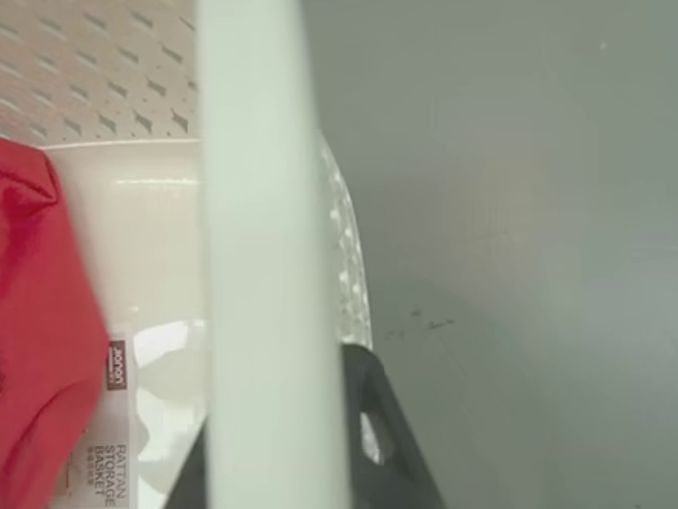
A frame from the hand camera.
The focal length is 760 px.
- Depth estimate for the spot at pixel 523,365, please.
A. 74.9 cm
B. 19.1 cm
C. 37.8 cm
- C
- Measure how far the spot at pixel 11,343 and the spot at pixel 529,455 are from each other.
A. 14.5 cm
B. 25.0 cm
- B
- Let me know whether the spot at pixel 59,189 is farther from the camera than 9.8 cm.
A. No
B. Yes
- B
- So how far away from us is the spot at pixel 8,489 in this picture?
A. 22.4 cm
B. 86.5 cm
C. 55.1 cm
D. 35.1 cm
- A
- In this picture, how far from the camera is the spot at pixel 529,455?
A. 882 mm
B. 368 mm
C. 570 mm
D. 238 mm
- B
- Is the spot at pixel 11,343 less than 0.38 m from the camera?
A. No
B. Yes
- B
